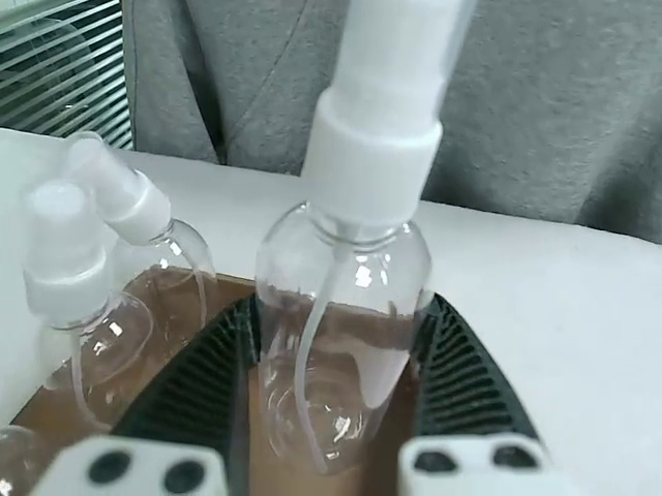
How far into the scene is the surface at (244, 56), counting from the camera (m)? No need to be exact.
0.38 metres
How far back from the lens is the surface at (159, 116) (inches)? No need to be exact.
18 inches
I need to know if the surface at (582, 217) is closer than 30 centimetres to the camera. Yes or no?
No
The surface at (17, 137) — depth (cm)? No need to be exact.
45 centimetres
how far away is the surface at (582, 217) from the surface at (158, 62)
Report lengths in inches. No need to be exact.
15 inches
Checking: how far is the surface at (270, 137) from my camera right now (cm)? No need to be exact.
42 centimetres
